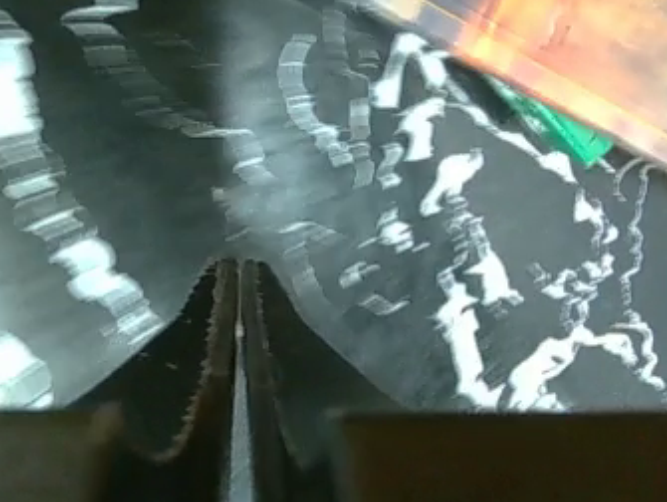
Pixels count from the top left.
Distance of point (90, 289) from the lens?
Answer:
8.9 inches or so.
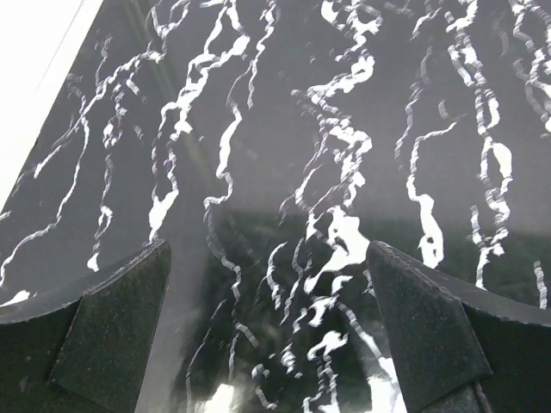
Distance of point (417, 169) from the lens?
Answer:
9.2 inches or so.
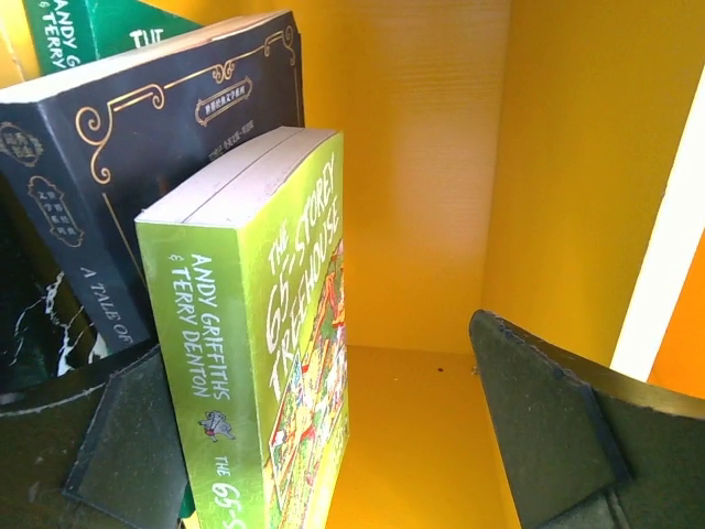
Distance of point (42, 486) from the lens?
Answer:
2.6 inches or so.
